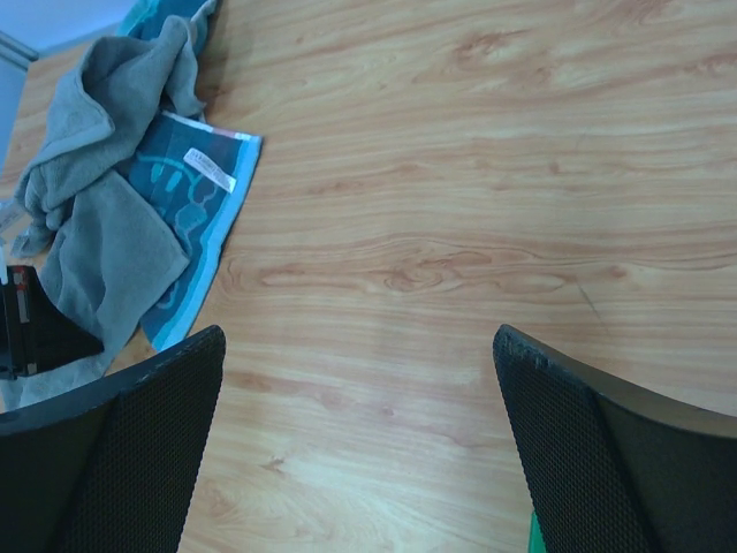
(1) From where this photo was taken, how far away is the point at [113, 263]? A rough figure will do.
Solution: It's roughly 19 in from the lens.
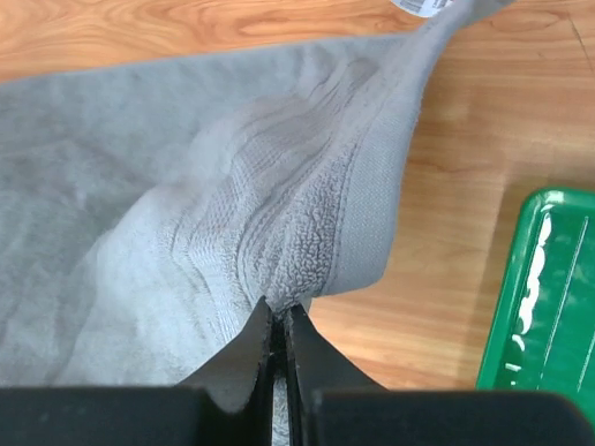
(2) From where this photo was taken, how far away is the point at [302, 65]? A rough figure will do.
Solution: It's roughly 15 in from the lens.
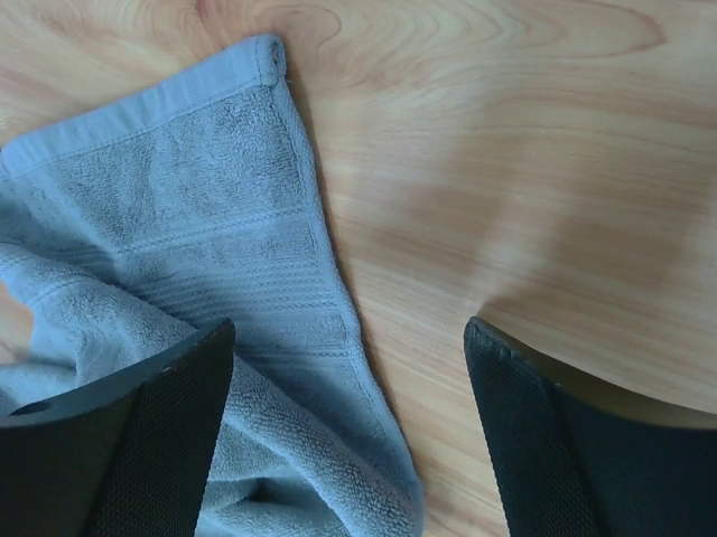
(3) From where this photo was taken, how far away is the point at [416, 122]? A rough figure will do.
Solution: It's roughly 5 in from the lens.
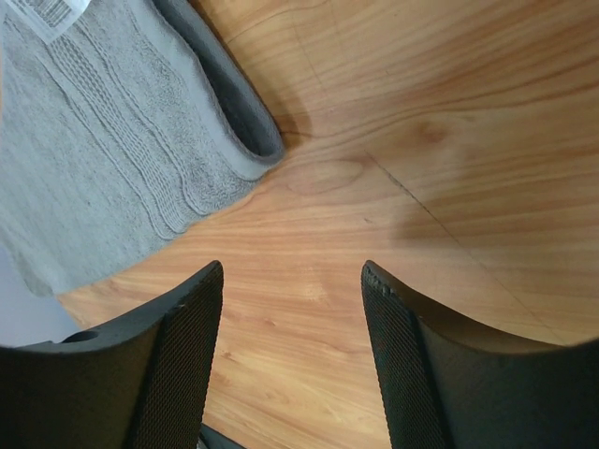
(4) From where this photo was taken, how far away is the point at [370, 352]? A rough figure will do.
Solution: It's roughly 8 in from the lens.
